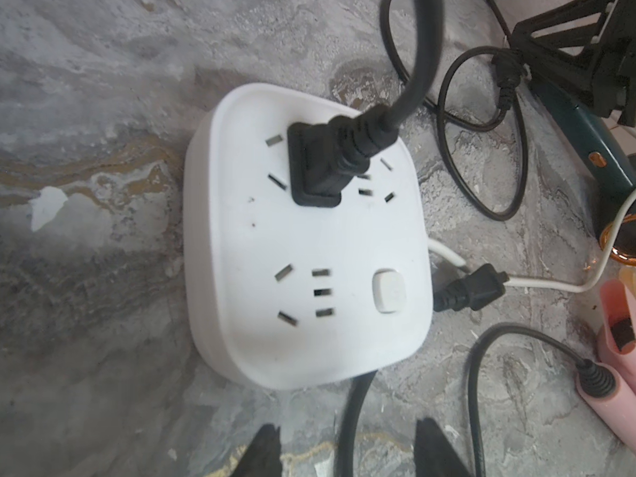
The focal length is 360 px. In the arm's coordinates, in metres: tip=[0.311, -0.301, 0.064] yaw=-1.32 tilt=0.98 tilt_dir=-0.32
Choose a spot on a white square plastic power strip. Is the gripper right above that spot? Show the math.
White square plastic power strip: at (310, 248)
Where the gripper would land: (266, 414)
Error right in the image ≈ -0.003 m
Error up in the image ≈ 0.051 m
Image right, in the arm's axes = (cos(yaw), sin(yaw)) = (cos(-1.32), sin(-1.32)) = (0.248, -0.969)
Image up, in the arm's axes = (-sin(yaw), cos(yaw)) = (0.969, 0.248)
Move = error right × image right + error up × image up = -0.003 × (0.248, -0.969) + 0.051 × (0.969, 0.248) = (0.049, 0.016) m
New position = tip + move = (0.311, -0.301) + (0.049, 0.016) = (0.360, -0.285) m
Distance to move = √(0.049² + 0.016²) = 0.052 m
Lined up (within 0.02 m)? 0.052 ≥ 0.02, so no
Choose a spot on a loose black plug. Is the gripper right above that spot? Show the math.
Loose black plug: at (473, 288)
Where the gripper would land: (266, 414)
Error right in the image ≈ 0.108 m
Error up in the image ≈ 0.051 m
Image right, in the arm's axes = (cos(yaw), sin(yaw)) = (cos(-1.32), sin(-1.32)) = (0.248, -0.969)
Image up, in the arm's axes = (-sin(yaw), cos(yaw)) = (0.969, 0.248)
Move = error right × image right + error up × image up = 0.108 × (0.248, -0.969) + 0.051 × (0.969, 0.248) = (0.076, -0.092) m
New position = tip + move = (0.311, -0.301) + (0.076, -0.092) = (0.387, -0.393) m
Distance to move = √(0.076² + (-0.092)²) = 0.119 m
Lined up (within 0.02 m)? 0.119 ≥ 0.02, so no
